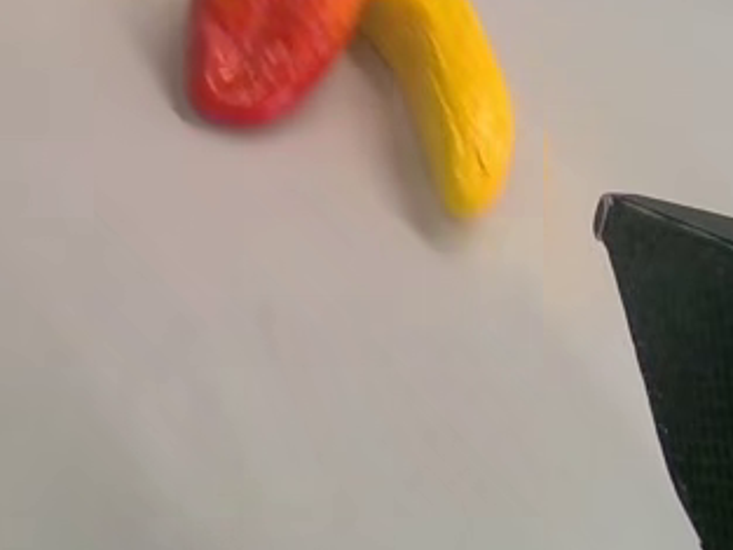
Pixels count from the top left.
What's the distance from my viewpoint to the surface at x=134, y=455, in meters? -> 0.171 meters
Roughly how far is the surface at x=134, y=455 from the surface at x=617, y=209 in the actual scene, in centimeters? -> 10.5 centimeters
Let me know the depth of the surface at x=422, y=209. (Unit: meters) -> 0.245 meters
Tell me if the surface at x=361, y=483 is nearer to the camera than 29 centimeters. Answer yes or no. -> yes
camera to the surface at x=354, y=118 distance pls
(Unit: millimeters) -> 265 millimeters
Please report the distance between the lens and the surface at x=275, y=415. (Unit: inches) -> 7.3 inches
